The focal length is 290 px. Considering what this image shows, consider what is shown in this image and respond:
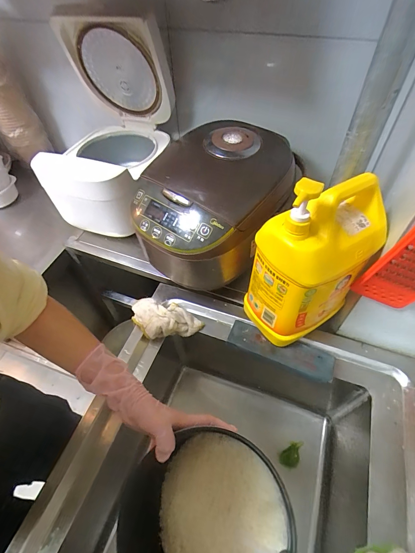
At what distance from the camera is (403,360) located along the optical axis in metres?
0.554

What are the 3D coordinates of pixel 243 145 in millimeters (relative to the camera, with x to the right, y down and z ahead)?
(69, -253, 558)

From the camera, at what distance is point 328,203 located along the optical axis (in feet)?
1.291

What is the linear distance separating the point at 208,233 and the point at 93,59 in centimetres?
58.1

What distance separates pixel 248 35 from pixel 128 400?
0.875 metres

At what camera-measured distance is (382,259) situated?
41.2 centimetres

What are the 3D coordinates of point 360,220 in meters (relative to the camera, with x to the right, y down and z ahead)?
(0.229, -0.083, 0.429)

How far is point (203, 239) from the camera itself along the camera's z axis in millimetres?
482

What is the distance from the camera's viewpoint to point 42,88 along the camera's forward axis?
951 mm

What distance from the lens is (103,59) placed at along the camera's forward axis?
0.701m

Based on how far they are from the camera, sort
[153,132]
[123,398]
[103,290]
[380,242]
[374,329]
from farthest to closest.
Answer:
[103,290]
[153,132]
[374,329]
[380,242]
[123,398]

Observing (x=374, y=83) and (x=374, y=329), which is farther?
(x=374, y=329)

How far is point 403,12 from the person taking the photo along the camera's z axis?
35.2 cm

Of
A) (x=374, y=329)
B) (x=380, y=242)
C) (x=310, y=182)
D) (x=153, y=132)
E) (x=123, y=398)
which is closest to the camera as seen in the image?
(x=310, y=182)

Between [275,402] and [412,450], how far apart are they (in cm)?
31.1

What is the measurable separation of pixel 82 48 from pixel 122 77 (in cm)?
10.3

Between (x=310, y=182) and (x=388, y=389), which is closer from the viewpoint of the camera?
(x=310, y=182)

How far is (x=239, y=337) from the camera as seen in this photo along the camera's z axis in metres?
0.569

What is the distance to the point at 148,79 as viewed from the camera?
691 mm

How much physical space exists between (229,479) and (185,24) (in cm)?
92.1

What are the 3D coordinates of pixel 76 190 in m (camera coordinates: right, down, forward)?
(-0.288, -0.190, 0.633)

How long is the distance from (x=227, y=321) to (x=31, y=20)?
3.283 ft

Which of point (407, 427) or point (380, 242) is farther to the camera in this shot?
point (407, 427)
